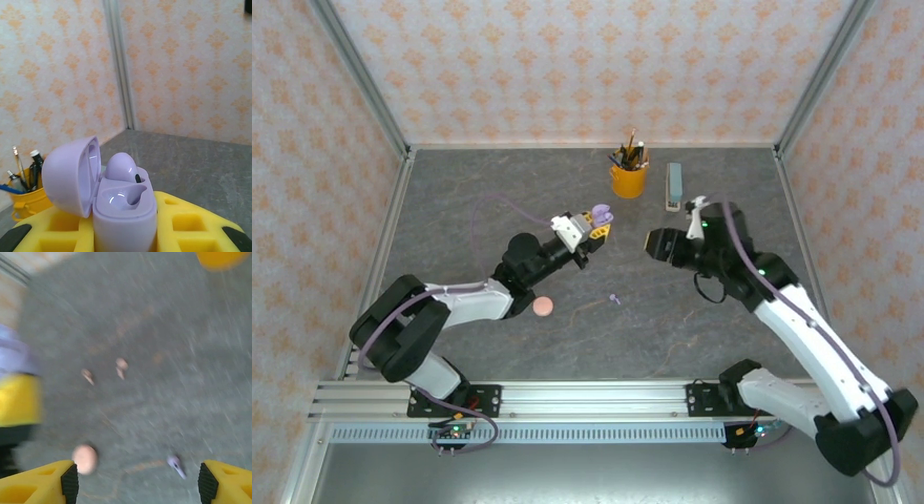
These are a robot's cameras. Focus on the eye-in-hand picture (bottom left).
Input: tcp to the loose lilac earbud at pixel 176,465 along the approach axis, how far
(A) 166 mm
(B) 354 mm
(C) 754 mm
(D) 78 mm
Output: (A) 166 mm
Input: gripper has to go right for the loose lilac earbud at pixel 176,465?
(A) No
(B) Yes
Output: (B) Yes
